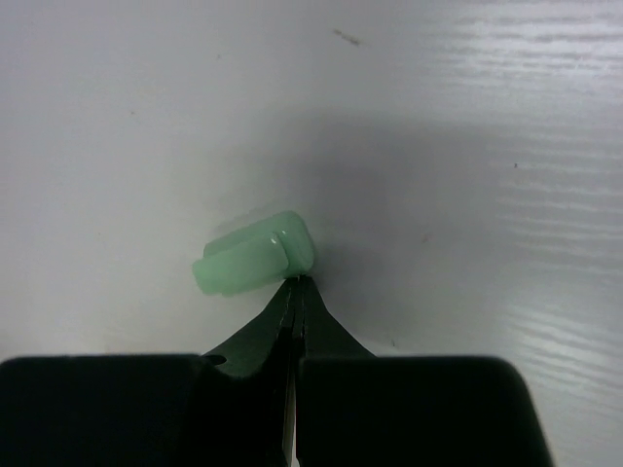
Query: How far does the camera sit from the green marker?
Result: 141 mm.
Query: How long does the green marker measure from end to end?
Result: 47 mm.
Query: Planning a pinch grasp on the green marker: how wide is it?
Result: 24 mm.
